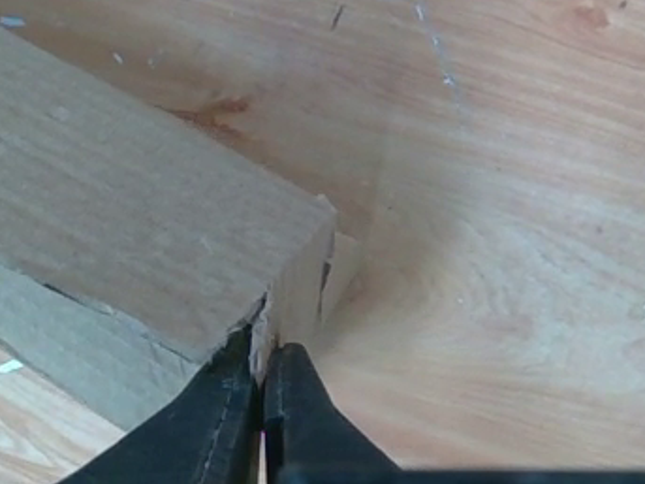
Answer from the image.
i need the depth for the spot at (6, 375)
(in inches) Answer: Approximately 10.7 in
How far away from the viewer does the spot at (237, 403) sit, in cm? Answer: Approximately 10.7 cm
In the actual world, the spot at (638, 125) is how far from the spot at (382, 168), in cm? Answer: Approximately 7.3 cm
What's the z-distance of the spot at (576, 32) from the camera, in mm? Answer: Approximately 228 mm
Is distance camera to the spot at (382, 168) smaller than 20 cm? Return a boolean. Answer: False
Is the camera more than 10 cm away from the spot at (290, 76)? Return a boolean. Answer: True
